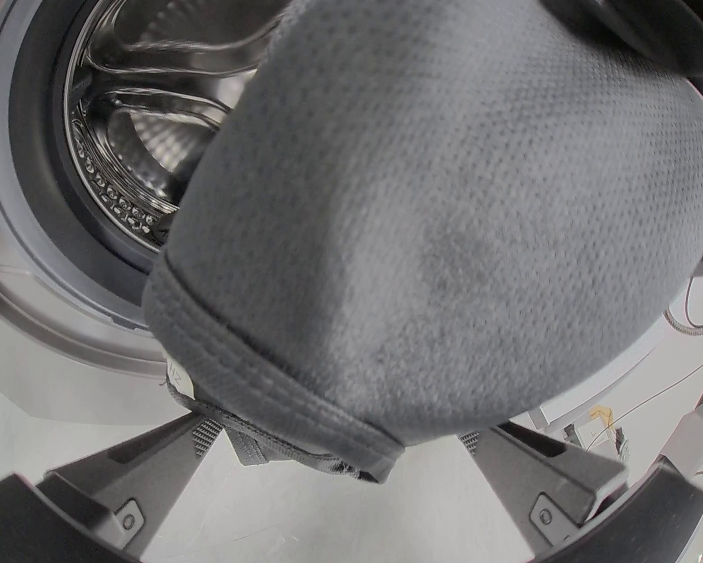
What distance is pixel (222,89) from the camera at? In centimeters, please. 23.9 cm
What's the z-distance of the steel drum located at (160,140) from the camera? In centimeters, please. 26.2 cm
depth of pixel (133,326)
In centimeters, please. 12.6 cm
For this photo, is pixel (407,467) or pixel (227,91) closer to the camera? Pixel (227,91)
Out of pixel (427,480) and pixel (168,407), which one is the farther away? Pixel (427,480)
